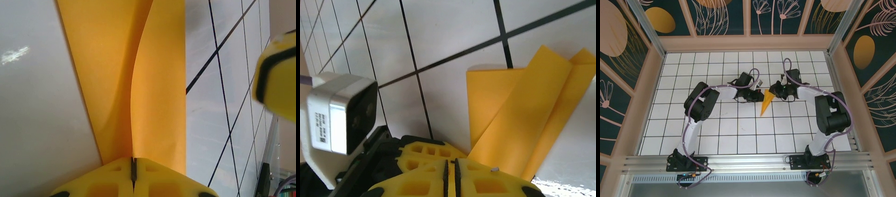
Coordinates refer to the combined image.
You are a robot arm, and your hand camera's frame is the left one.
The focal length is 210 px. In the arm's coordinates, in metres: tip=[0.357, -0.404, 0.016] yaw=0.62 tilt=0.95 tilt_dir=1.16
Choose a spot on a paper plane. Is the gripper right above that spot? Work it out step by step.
Paper plane: pixel (121, 70)
Where the gripper would land: (121, 164)
Offset right in the image ~ -0.004 m
Offset up in the image ~ 0.043 m
Image right, in the arm's axes = (cos(yaw), sin(yaw)) = (cos(0.62), sin(0.62)) = (0.814, 0.581)
Image up, in the arm's axes = (-sin(yaw), cos(yaw)) = (-0.581, 0.814)
Move = offset right * image right + offset up * image up = -0.004 * (0.814, 0.581) + 0.043 * (-0.581, 0.814) = (-0.028, 0.033) m
Goal = tip + move = (0.357, -0.404) + (-0.028, 0.033) = (0.329, -0.371) m
Length of the move = sqrt((-0.028)**2 + 0.033**2) = 0.043 m
Lined up (within 0.02 m)? 0.043 >= 0.02, so no
